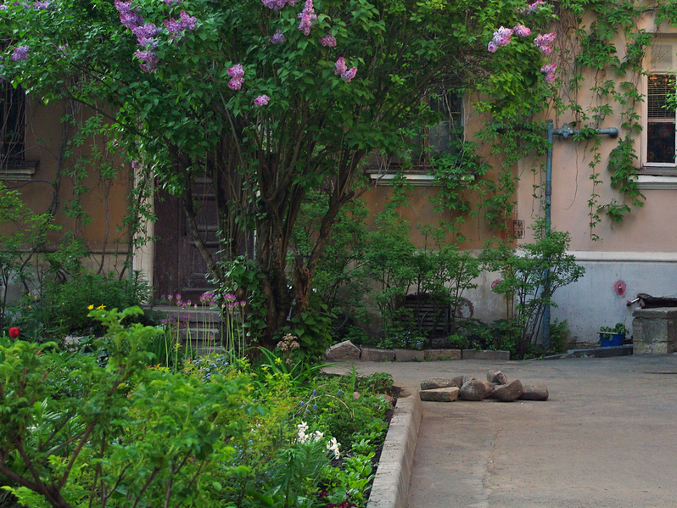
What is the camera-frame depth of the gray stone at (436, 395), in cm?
1003.9
